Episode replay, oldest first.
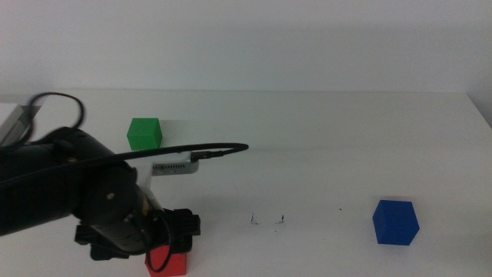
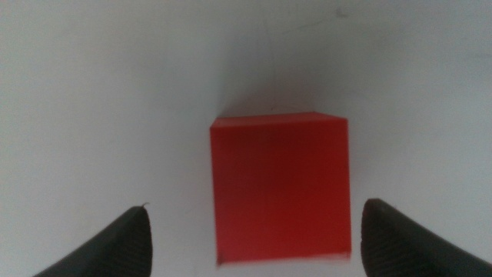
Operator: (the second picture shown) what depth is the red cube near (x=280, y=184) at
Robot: 0.122 meters
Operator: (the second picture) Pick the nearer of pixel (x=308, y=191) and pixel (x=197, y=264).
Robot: pixel (x=308, y=191)
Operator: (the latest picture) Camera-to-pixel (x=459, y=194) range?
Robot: 0.175 meters
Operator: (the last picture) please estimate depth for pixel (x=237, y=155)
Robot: 0.121 meters
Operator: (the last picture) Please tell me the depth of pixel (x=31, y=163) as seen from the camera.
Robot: 0.165 meters
